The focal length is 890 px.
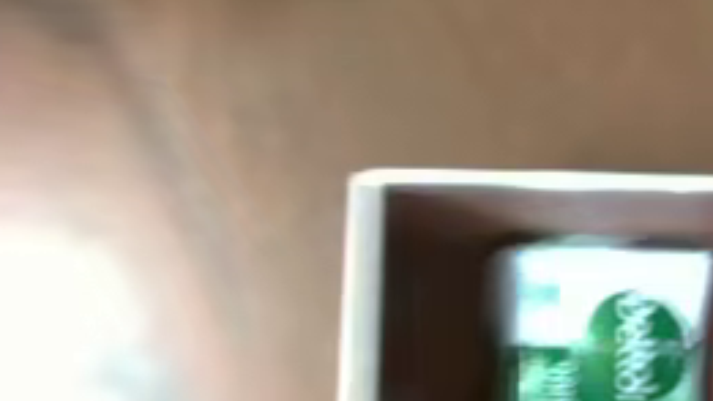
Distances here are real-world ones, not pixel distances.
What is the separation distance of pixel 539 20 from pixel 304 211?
0.09 m

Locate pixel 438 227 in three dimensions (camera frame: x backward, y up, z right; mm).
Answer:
(-229, -7, 22)

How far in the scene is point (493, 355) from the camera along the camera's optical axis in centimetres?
23.5

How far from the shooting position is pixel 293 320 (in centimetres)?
24.1

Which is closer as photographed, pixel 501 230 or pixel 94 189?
pixel 501 230

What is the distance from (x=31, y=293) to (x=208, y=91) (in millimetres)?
70

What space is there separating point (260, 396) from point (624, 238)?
103mm

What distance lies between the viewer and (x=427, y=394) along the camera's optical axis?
23.5cm

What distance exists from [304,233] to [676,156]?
0.350 ft

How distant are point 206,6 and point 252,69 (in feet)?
0.07

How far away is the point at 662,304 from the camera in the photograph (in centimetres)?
21.0

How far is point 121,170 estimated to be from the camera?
0.25 meters

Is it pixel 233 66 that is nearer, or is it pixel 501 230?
pixel 501 230

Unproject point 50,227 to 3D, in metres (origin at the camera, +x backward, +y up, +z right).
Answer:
(-0.248, -0.007, -0.078)

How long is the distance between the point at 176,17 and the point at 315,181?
0.197 ft

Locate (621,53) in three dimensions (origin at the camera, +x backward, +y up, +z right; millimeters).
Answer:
(-250, 43, 77)

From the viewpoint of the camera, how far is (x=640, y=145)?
24.4 centimetres

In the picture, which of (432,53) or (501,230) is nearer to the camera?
(501,230)

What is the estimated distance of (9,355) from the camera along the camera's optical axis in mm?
243

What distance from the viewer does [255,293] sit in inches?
9.56

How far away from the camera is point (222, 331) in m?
0.24
